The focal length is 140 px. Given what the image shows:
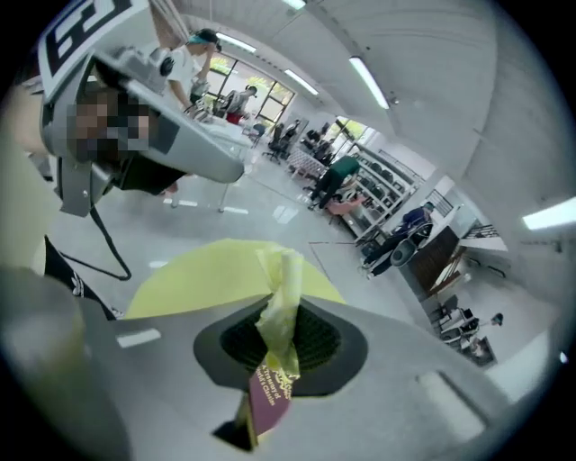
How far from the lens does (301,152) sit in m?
3.348

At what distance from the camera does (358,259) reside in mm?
2411

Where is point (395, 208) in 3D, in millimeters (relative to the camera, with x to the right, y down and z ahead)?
(2546, -432, 2593)

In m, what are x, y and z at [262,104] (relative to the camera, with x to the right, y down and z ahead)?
(-0.824, -4.537, 3.984)

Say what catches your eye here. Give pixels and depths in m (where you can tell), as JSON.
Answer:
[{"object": "table", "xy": [202, 269], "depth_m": 0.270}, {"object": "book cover", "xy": [267, 403]}, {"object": "cloth", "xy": [281, 302]}]

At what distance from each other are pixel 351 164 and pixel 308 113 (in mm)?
3968

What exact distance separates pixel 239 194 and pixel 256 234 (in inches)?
28.75

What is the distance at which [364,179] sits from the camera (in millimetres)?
2948

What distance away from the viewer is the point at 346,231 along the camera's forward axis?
9.974 ft

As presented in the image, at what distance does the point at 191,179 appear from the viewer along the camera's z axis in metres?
1.549

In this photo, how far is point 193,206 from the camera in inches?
50.61

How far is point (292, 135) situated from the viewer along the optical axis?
13.722 ft

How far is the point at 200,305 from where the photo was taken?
220mm

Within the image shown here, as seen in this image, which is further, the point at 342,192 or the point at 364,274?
the point at 342,192

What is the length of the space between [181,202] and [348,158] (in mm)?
2788

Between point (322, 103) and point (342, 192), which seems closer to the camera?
point (342, 192)

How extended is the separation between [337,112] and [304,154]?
252.1 centimetres
